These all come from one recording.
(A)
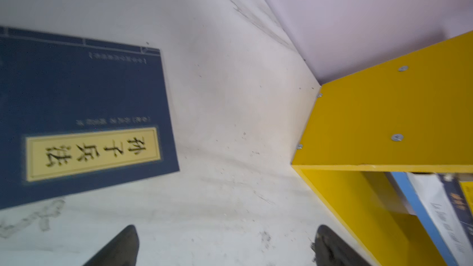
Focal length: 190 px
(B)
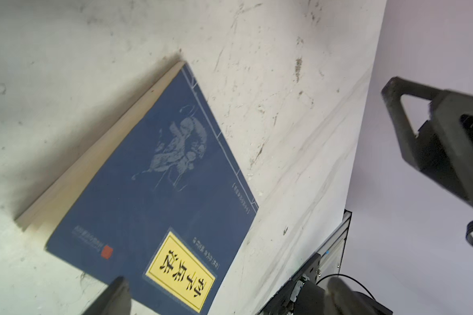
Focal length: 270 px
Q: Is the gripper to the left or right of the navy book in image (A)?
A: right
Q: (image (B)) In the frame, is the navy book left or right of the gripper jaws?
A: left
